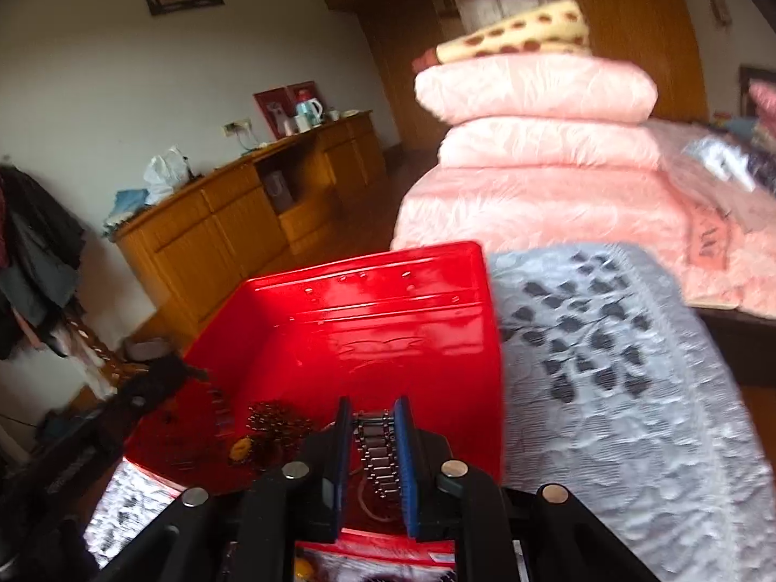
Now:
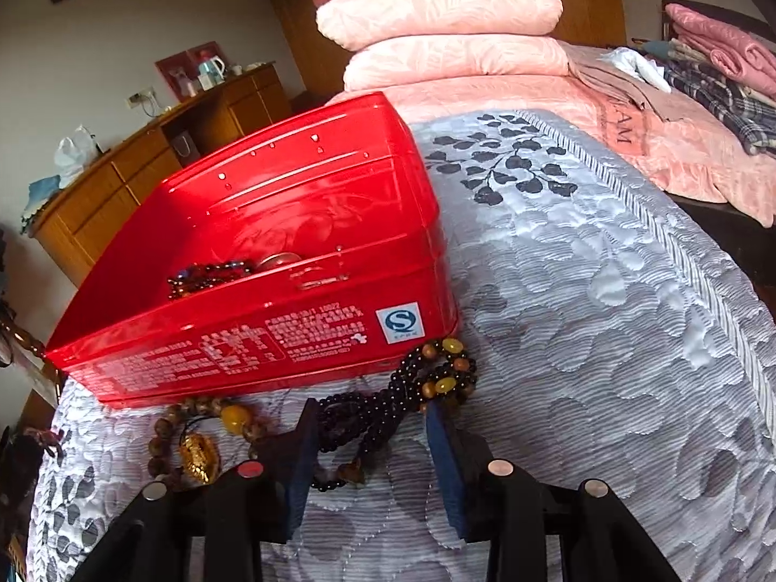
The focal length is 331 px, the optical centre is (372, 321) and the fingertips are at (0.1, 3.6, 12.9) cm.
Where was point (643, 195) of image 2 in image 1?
[709, 394]
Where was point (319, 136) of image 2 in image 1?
[407, 274]
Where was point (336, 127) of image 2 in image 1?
[426, 268]
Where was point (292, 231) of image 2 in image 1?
[371, 363]
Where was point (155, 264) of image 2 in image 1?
[236, 366]
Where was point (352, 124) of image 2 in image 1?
[442, 268]
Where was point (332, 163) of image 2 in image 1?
[417, 302]
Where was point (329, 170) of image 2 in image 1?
[413, 308]
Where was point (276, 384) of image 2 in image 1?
[336, 549]
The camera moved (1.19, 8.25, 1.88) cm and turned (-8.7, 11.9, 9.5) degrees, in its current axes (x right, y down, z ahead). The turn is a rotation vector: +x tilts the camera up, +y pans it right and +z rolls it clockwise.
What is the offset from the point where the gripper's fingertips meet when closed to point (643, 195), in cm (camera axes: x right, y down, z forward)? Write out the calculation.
In image 1: (709, 394)
Lens distortion: too large to triangulate
Depth ≈ 16.8 cm
Right of the camera ≈ 19.8 cm
Down from the camera ≈ -9.3 cm
Offset = (right, down, depth) - fingertips = (19.8, -9.3, 16.8) - (0.1, 3.6, 12.9) = (19.7, -12.9, 3.9) cm
Would the fingertips close on that exact spot? no
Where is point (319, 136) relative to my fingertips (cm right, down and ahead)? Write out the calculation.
In image 1: (407, 274)
Lens distortion: too large to triangulate
Depth ≈ 26.4 cm
Right of the camera ≈ -4.9 cm
Down from the camera ≈ -16.8 cm
Offset = (right, down, depth) - fingertips = (-4.9, -16.8, 26.4) - (0.1, 3.6, 12.9) = (-5.0, -20.4, 13.5) cm
Would the fingertips close on that exact spot? no
